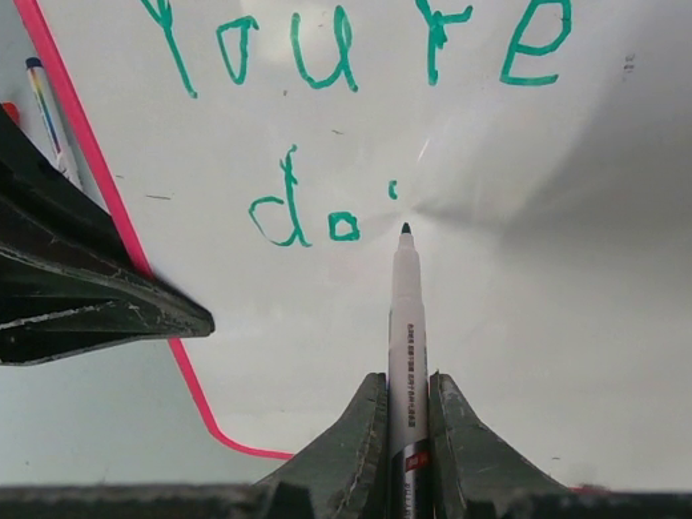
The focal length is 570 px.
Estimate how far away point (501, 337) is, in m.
0.233
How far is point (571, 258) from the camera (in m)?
0.198
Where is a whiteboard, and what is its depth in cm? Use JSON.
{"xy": [672, 173], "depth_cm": 16.9}
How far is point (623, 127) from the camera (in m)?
0.160
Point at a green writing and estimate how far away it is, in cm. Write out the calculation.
Pixel: (515, 47)
Edges: (513, 34), (558, 46)
Apparent size = √((558 - 513)² + (46 - 34)²) = 47 px
Real size ≈ 1.2 cm
Depth = focal length × real size / apparent size = 570 × 1.2 / 47 = 14.6 cm
